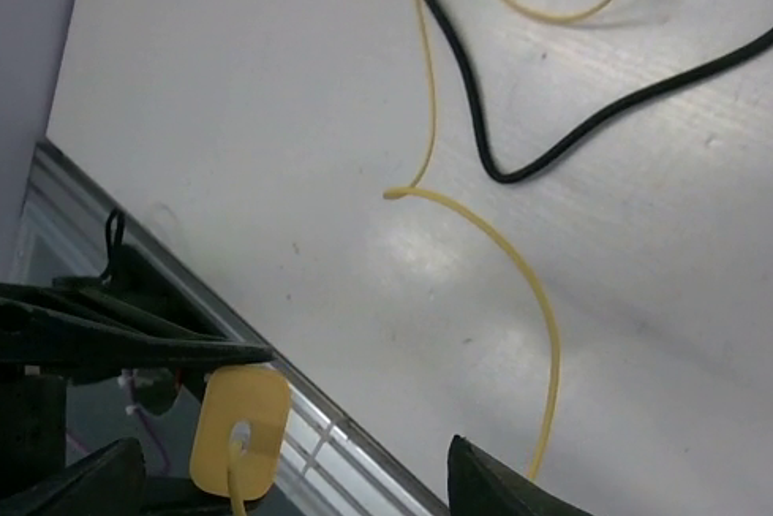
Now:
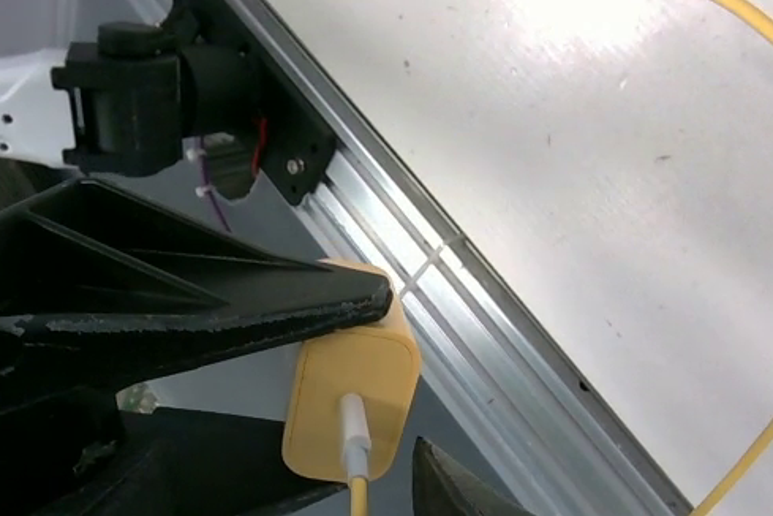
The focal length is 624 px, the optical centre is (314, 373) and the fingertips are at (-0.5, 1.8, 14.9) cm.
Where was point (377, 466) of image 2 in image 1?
[261, 482]
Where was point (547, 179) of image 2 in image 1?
[397, 365]
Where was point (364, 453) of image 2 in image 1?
[251, 470]
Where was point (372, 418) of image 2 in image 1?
[257, 438]
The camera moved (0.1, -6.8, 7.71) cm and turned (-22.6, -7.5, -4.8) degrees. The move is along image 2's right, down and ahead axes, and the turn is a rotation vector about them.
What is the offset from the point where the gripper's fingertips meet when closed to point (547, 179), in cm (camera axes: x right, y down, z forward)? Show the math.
Same point in image 1: (397, 365)
Lens distortion: small
Without the rotation = (397, 365) rotated by (22.6, 7.5, 4.8) degrees = (506, 112)
Disparity in y = 112 - 179 = -67 px
Pixels from centre = 112 - 373 = -261 px
Depth = (focal length * move down - pixels from centre * move ahead) / disparity = (624 * (-6.8) - (-261) * 7.71) / (-67) = (-4243.2 - (-2012.31)) / (-67) = -2230.89 / (-67) = 33.3 cm
Right of the camera: about 12.6 cm
Down from the camera: about -10.4 cm
Offset = (right, down, depth) - fingertips = (12.6, -10.4, 33.3) - (-0.5, 1.8, 14.9) = (13.1, -12.2, 18.4) cm
If I closed now, would that point be between the fingertips? no
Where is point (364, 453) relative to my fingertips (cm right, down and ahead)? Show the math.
Same point in image 1: (251, 470)
Lens distortion: small
Without the rotation = (251, 470) rotated by (22.6, 7.5, 4.8) degrees = (336, 218)
Disparity in y = 218 - 453 = -235 px
Pixels from centre = 218 - 373 = -155 px
Depth = (focal length * move down - pixels from centre * move ahead) / disparity = (624 * (-6.8) - (-155) * 7.71) / (-235) = (-4243.2 - (-1195.05)) / (-235) = -3048.15 / (-235) = 13.0 cm
Right of the camera = (x - centre x) * depth / focal length = (364 - 314) * 13.0 / 624 = 1.0 cm
Down from the camera = (y - centre y) * depth / focal length = (453 - 373) * 13.0 / 624 = 1.7 cm
Offset = (right, down, depth) - fingertips = (1.0, 1.7, 13.0) - (-0.5, 1.8, 14.9) = (1.5, -0.1, -1.9) cm
If I closed now, would that point be between the fingertips? maybe
